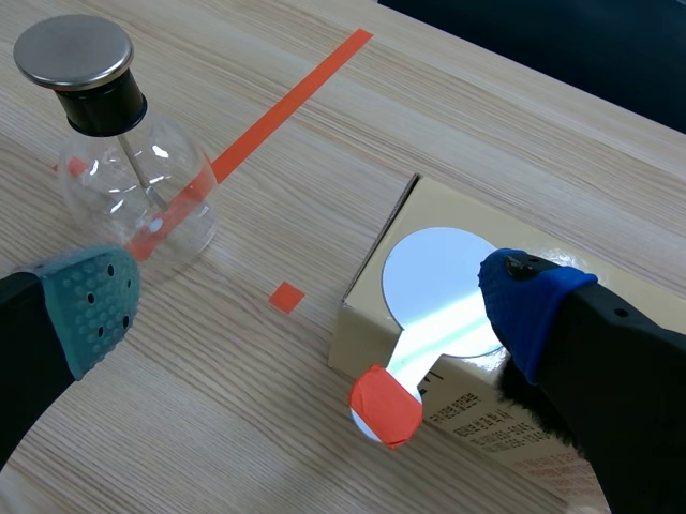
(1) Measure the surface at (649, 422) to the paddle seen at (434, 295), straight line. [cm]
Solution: approx. 13.1 cm
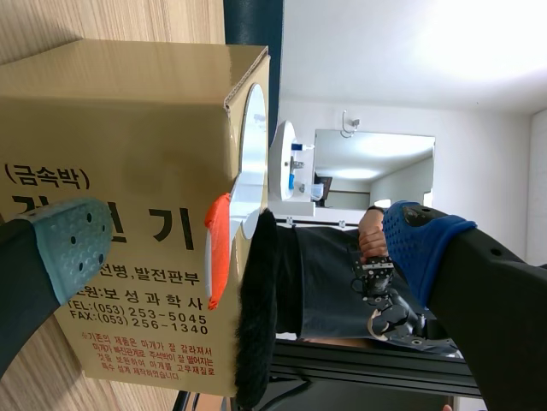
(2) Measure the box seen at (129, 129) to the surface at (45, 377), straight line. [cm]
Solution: approx. 15.2 cm
